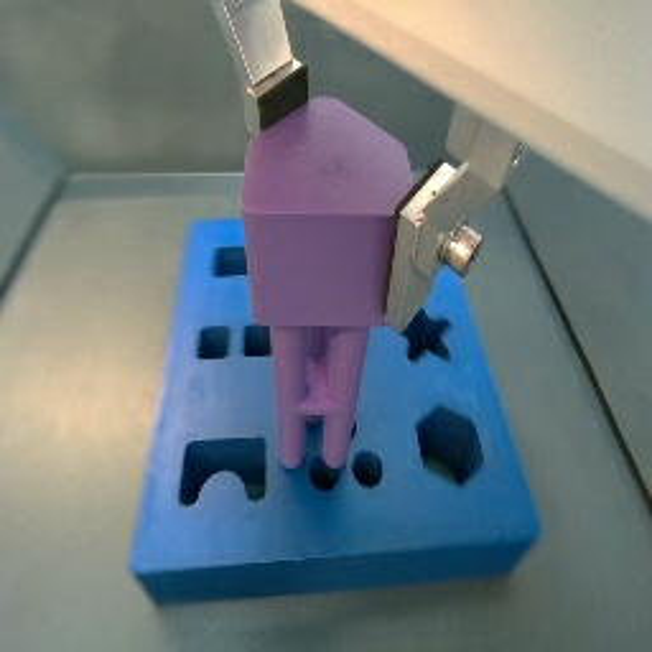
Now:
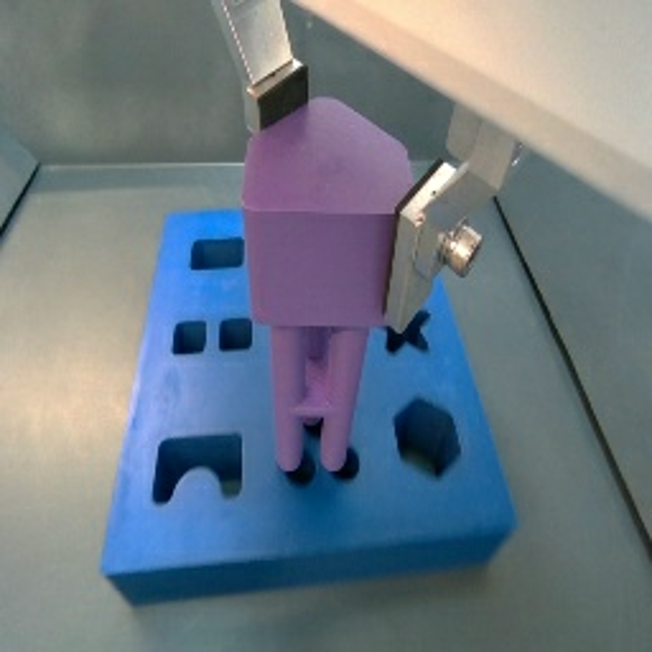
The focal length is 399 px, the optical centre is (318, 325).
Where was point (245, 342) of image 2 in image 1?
[267, 348]
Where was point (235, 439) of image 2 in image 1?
[259, 442]
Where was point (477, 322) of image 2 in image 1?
[497, 330]
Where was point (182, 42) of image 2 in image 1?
[204, 54]
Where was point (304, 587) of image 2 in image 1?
[326, 591]
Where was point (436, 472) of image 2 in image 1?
[458, 480]
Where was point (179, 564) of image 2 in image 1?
[205, 564]
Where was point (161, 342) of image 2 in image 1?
[186, 347]
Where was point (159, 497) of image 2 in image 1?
[185, 499]
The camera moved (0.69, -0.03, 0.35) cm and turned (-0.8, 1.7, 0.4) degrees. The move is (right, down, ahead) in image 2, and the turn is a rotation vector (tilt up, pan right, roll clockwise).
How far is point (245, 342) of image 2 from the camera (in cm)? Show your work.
Same point in image 1: (267, 348)
Lens distortion: small
Without the rotation = (267, 348) rotated by (0.8, -1.7, -0.4) degrees = (255, 343)
Parallax in x = 255 − 245 = 10 px
Pixels from centre = 255 − 318 = -63 px
Depth = (focal length × move right − pixels from centre × move ahead) / parallax = (399 × 0.69 − (-63) × 0.35) / 10 = (275.31 − (-22.05)) / 10 = 297.36 / 10 = 29.7 cm
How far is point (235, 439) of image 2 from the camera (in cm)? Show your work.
Same point in image 1: (259, 442)
Lens distortion: small, but non-square pixels can throw off triangulation
Depth by eye ≈ 24.5 cm
